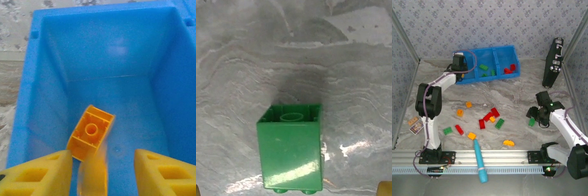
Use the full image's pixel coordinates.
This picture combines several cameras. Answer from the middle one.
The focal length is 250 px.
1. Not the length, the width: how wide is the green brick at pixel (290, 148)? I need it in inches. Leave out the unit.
1.3
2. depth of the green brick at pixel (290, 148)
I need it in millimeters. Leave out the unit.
127
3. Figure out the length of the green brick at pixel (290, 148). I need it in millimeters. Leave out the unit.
49
